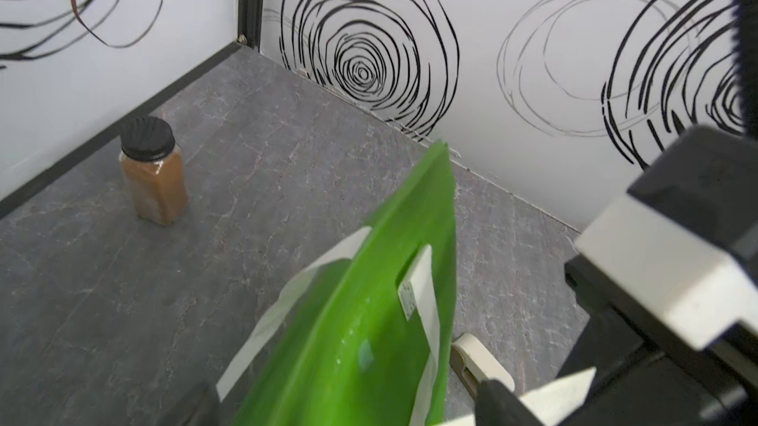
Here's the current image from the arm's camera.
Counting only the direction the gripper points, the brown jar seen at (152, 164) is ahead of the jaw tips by 24.5 cm.
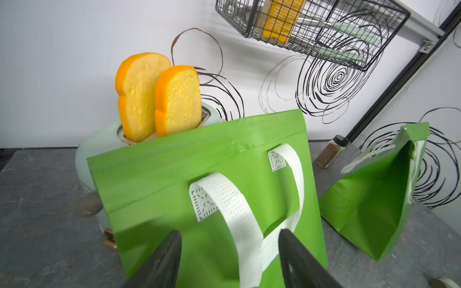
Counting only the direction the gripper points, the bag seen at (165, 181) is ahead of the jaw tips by 2.8 cm.
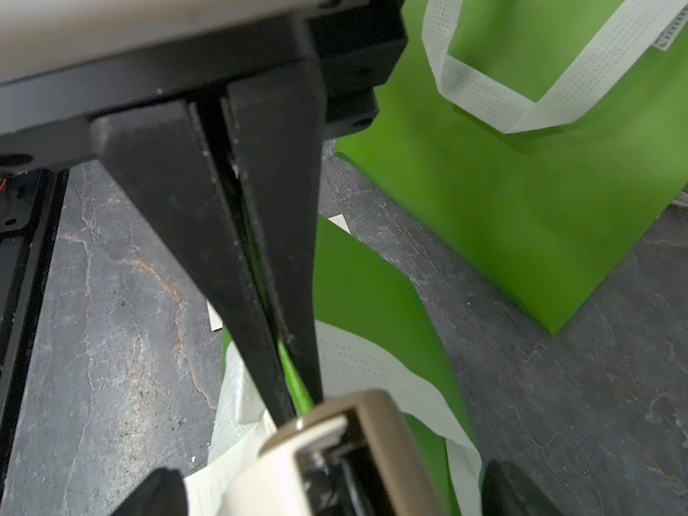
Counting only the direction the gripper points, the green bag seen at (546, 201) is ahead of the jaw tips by 20.6 cm.
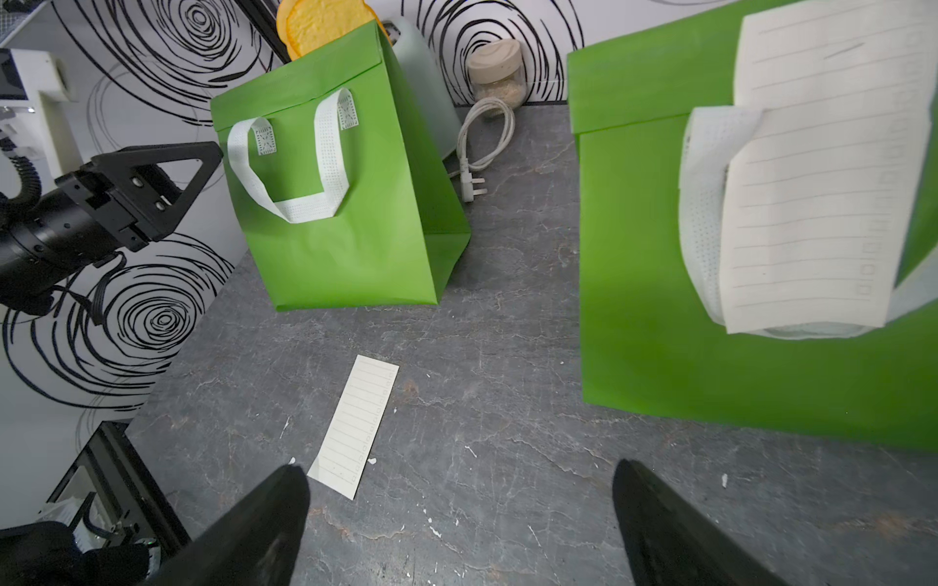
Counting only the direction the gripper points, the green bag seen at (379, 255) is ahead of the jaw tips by 22.2 cm.
